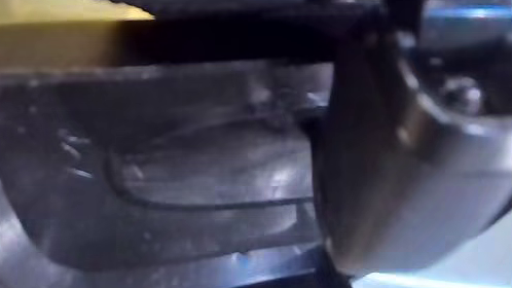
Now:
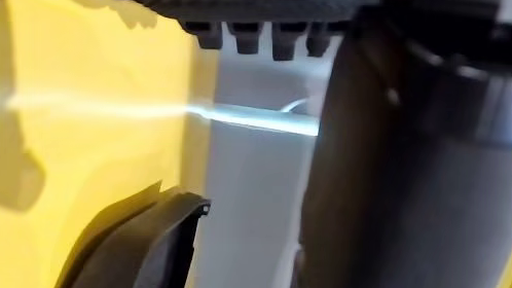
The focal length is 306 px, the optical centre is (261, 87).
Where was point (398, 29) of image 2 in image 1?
on the gripper
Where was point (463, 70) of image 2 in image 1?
on the gripper
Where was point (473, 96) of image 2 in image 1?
on the gripper
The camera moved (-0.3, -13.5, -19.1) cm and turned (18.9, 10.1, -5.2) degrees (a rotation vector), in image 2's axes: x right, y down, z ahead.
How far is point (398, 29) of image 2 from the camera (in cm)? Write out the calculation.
Same point in image 1: it moves with the camera, so can't triangulate
Estimated depth ≈ 4.6 cm
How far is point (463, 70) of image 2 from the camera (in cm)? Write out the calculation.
Same point in image 1: it moves with the camera, so can't triangulate
Estimated depth ≈ 3.9 cm
